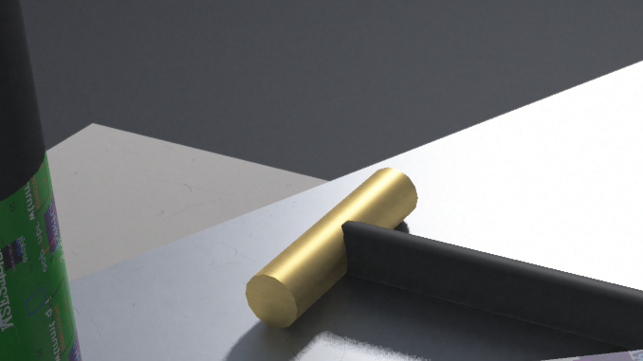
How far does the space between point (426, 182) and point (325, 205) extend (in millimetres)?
55

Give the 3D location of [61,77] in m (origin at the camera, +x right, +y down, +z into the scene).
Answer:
(-0.442, -0.175, 2.533)

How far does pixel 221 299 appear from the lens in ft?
2.214

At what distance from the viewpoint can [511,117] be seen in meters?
0.824

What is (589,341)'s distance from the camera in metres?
0.627

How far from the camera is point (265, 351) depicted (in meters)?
0.636

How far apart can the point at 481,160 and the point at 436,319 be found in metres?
0.153

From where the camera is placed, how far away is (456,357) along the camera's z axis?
0.623m

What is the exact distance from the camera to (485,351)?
2.051 feet

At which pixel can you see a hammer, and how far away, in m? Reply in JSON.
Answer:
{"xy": [472, 279], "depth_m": 0.639}

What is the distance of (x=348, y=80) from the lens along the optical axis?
244.8cm

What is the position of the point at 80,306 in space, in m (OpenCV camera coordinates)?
(-0.110, 0.057, 0.678)

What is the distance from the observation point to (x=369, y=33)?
2620 mm
